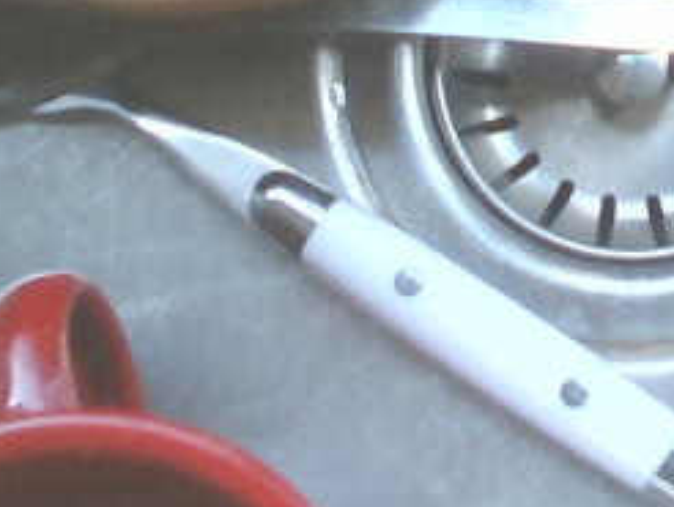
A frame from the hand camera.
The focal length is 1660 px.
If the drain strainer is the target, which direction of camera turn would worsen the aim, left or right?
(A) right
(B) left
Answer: (B) left
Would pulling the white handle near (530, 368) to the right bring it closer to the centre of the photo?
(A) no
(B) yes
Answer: (A) no
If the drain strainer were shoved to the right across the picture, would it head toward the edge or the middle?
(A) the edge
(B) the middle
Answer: (A) the edge
